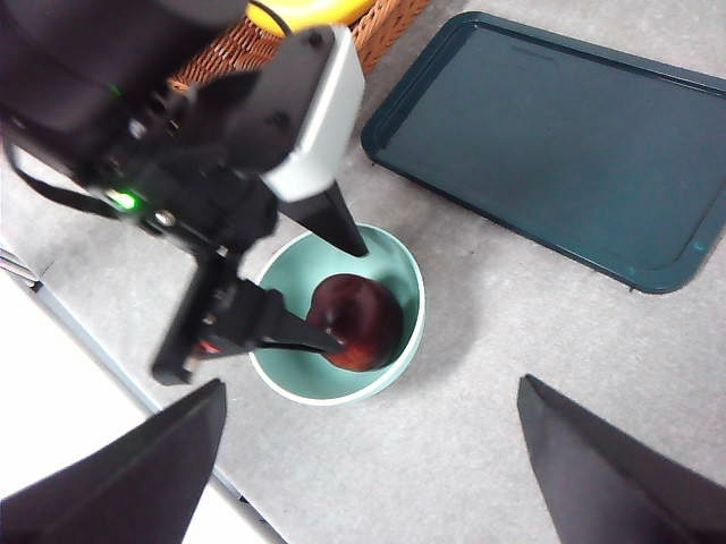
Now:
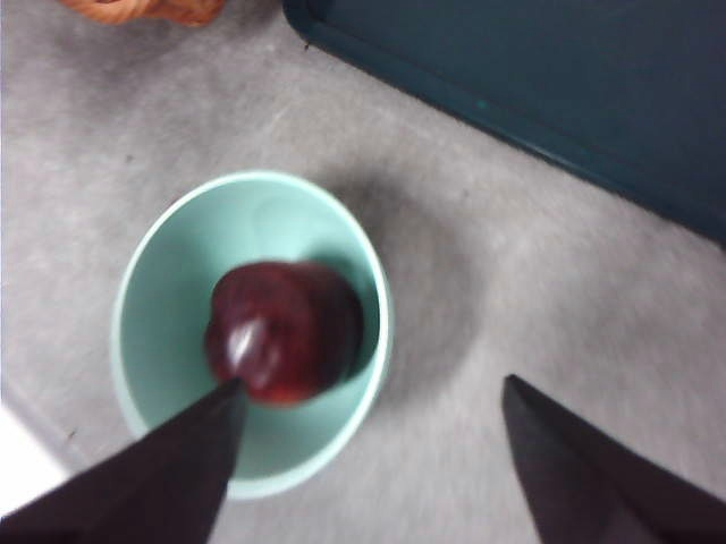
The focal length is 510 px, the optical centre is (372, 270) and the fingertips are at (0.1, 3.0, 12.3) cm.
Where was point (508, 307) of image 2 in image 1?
[497, 320]
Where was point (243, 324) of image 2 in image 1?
[334, 305]
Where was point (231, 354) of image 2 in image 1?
[326, 322]
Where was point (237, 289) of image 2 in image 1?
[331, 285]
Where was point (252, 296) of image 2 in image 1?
[341, 289]
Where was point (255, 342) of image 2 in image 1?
[342, 316]
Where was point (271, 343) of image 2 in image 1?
[352, 317]
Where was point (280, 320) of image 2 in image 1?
[358, 304]
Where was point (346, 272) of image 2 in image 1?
[394, 293]
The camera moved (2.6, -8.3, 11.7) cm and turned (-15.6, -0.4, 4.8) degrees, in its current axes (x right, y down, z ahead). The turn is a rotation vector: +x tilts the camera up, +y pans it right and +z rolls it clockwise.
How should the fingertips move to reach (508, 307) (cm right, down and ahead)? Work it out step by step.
In image 1: (497, 320)
Lens distortion: small
With the camera's turn undone = (497, 320) rotated by (15.6, 0.4, -4.8) degrees = (500, 169)
Disparity in y = 169 - 307 = -138 px
Pixels from centre = 169 - 270 = -101 px
Depth = (focal length * move down - pixels from centre * move ahead) / disparity = (510 * (-8.3) - (-101) * 11.7) / (-138) = (-4233 - (-1181.7)) / (-138) = -3051.3 / (-138) = 22.1 cm
Right of the camera = (x - centre x) * depth / focal length = (508 - 372) * 22.1 / 510 = 5.9 cm
Down from the camera = (y - centre y) * depth / focal length = (307 - 270) * 22.1 / 510 = 1.6 cm
Offset = (right, down, depth) - fingertips = (5.9, 1.6, 22.1) - (0.1, 3.0, 12.3) = (5.8, -1.4, 9.8) cm
Would closing now pinch that exact spot? no
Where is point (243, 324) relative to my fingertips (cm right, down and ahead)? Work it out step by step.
In image 1: (334, 305)
Lens distortion: small
With the camera's turn undone = (334, 305) rotated by (15.6, 0.4, -4.8) degrees = (334, 168)
Disparity in y = 168 - 324 = -156 px
Pixels from centre = 168 - 270 = -102 px
Depth = (focal length * move down - pixels from centre * move ahead) / disparity = (510 * (-8.3) - (-102) * 11.7) / (-156) = (-4233 - (-1193.4)) / (-156) = -3039.6 / (-156) = 19.5 cm
Right of the camera = (x - centre x) * depth / focal length = (243 - 372) * 19.5 / 510 = -4.9 cm
Down from the camera = (y - centre y) * depth / focal length = (324 - 270) * 19.5 / 510 = 2.1 cm
Offset = (right, down, depth) - fingertips = (-4.9, 2.1, 19.5) - (0.1, 3.0, 12.3) = (-5.0, -0.9, 7.2) cm
Would closing now pinch that exact spot? no
